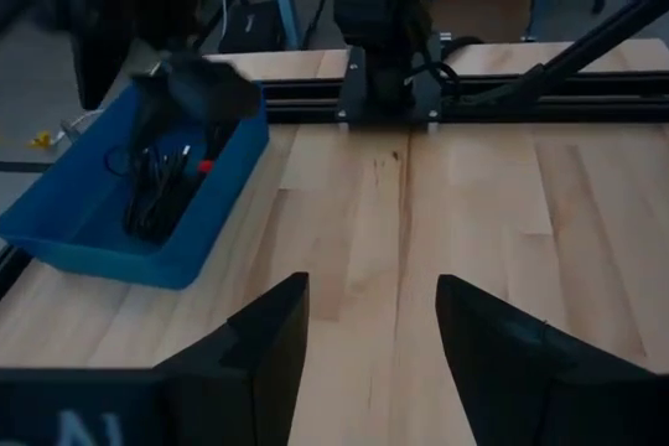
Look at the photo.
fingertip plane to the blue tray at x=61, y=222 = 12.1 inches
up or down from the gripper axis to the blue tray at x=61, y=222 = down
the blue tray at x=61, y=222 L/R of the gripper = left
